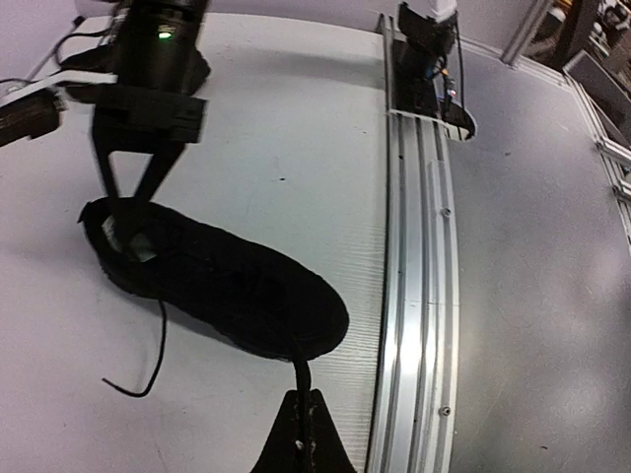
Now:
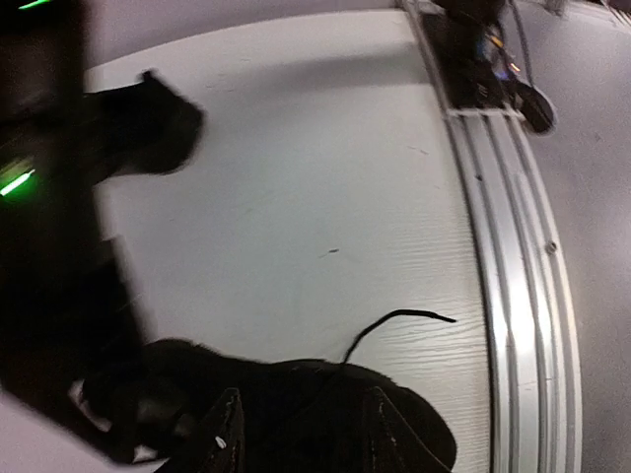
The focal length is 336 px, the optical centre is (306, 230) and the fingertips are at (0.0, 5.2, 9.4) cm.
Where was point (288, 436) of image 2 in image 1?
[226, 268]
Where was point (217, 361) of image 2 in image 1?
[185, 219]
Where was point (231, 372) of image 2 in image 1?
[193, 225]
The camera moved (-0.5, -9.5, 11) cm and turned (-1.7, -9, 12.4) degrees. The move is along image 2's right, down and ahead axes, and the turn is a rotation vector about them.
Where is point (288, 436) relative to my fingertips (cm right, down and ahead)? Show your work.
Same point in image 1: (226, 268)
Lens distortion: too large to triangulate
Depth: about 18.2 cm
Right of the camera: about -1.2 cm
Down from the camera: about 12.9 cm
Offset = (right, down, depth) - fingertips = (-1.2, 12.9, 18.2) - (0.0, 5.2, 9.4) = (-1.2, 7.7, 8.8) cm
Is that point where the fingertips would close? no
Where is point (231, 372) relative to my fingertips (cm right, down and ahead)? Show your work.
Same point in image 1: (193, 225)
Lens distortion: too large to triangulate
Depth: about 21.4 cm
Right of the camera: about -5.2 cm
Down from the camera: about 9.8 cm
Offset = (right, down, depth) - fingertips = (-5.2, 9.8, 21.4) - (0.0, 5.2, 9.4) = (-5.2, 4.6, 12.0) cm
Is that point where the fingertips would close? no
